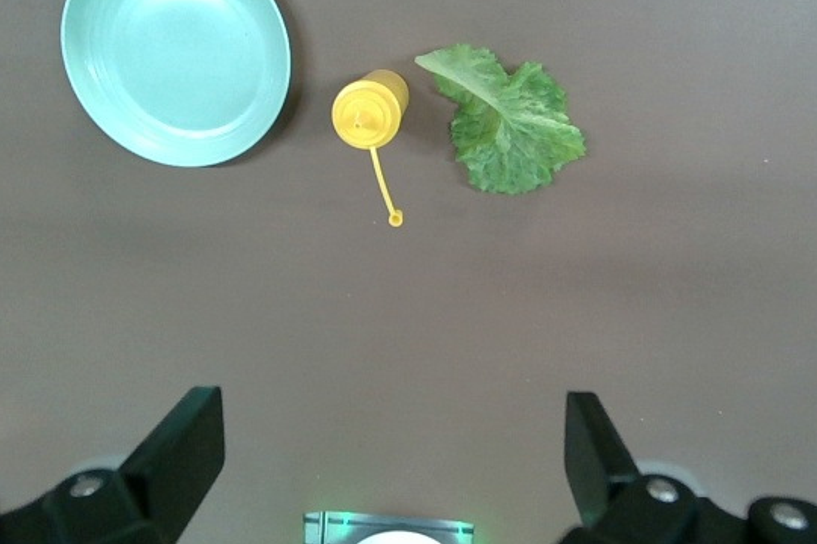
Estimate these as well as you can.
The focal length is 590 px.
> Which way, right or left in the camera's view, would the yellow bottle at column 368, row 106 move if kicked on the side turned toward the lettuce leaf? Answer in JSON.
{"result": "left"}
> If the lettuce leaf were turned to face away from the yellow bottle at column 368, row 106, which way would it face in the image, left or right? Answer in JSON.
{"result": "right"}
